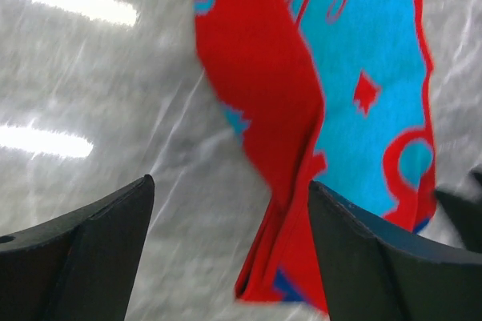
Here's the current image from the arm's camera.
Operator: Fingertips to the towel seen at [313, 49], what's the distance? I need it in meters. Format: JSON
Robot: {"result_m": 0.133}
